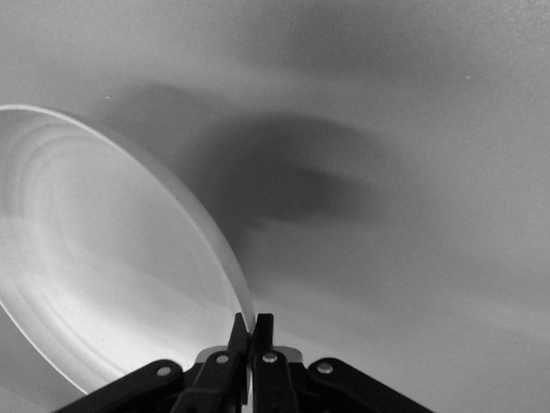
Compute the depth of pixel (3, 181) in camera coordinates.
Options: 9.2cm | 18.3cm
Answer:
18.3cm
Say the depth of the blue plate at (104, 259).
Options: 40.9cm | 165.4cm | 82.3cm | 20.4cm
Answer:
20.4cm
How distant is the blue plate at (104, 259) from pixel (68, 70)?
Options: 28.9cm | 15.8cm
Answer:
15.8cm
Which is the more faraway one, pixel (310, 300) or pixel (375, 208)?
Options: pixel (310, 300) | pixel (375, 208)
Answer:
pixel (310, 300)
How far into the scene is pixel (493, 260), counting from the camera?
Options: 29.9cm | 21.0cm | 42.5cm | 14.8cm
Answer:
21.0cm
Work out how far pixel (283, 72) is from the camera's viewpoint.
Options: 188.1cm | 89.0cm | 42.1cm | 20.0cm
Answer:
20.0cm
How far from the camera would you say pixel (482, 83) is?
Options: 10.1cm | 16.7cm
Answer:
16.7cm
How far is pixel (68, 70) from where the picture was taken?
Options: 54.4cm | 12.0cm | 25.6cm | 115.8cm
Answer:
25.6cm
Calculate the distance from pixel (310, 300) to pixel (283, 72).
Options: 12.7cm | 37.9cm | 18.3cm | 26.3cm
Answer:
18.3cm
